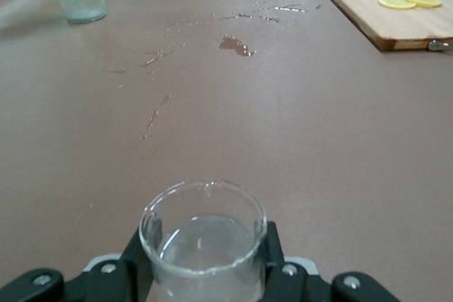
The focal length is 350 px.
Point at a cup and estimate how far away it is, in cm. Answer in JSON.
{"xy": [204, 228], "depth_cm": 15.5}
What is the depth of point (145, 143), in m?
0.308
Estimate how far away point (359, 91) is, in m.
0.373
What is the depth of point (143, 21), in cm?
57.9
